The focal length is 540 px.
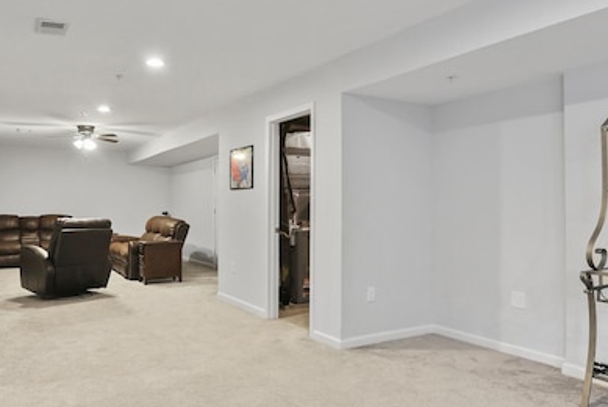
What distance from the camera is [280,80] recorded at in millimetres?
5010

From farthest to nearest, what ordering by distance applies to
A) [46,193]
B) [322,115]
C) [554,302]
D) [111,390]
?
[46,193] > [322,115] > [554,302] > [111,390]

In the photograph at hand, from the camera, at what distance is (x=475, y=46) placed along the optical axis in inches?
123

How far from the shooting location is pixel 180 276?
7.77m

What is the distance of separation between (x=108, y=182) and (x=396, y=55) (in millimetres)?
9032

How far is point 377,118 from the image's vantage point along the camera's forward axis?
14.5 feet

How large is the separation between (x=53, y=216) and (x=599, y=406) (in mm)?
9894

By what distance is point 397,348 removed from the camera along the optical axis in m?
4.18

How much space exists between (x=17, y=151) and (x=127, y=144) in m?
2.32

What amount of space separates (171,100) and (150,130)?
243 centimetres

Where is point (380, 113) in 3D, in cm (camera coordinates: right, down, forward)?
(63, -74, 444)

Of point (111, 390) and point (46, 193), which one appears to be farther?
point (46, 193)

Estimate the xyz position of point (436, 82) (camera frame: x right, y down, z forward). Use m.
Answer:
(0.96, -0.87, 3.90)

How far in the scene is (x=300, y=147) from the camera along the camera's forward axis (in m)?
5.99

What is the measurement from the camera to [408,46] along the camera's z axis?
360cm

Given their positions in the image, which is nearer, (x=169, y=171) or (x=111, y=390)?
(x=111, y=390)

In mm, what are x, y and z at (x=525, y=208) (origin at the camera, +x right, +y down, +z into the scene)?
(1646, 43, 3977)

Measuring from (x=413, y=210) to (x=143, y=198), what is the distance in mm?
8362

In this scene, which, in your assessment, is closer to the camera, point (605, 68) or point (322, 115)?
point (605, 68)

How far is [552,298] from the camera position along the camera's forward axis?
3.79 metres

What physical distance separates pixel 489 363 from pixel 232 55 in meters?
3.01

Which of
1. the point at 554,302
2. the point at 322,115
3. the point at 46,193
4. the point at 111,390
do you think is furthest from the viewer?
the point at 46,193

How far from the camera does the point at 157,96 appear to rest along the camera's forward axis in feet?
19.1
